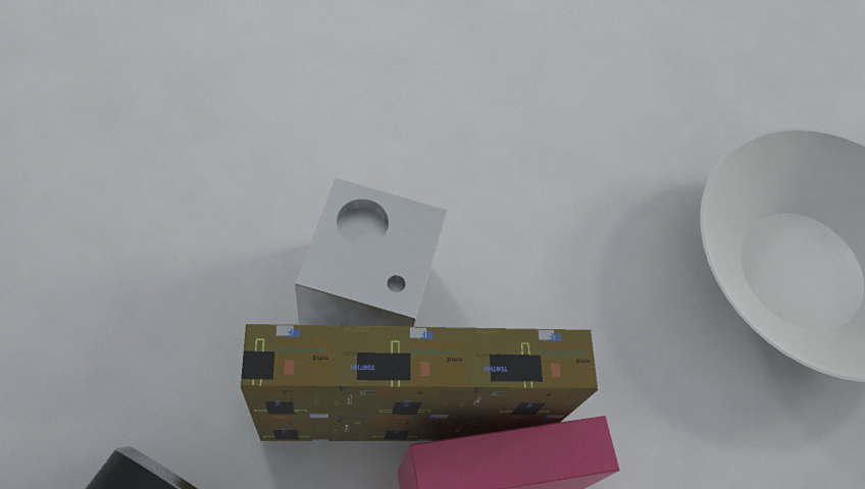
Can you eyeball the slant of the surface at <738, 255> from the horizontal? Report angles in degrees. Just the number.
35

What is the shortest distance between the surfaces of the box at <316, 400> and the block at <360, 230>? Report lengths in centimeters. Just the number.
1.8

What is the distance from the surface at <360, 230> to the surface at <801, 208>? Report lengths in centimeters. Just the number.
32.2

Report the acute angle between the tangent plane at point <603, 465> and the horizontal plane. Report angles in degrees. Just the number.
0

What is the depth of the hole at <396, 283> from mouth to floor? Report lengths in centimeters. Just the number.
0.8

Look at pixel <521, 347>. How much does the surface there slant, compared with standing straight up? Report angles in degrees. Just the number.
90

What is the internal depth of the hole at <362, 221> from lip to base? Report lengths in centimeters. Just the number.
1.1

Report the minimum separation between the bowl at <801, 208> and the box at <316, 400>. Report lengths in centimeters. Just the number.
12.2

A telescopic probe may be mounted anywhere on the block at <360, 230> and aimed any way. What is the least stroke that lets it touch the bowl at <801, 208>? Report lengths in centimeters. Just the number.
16.5

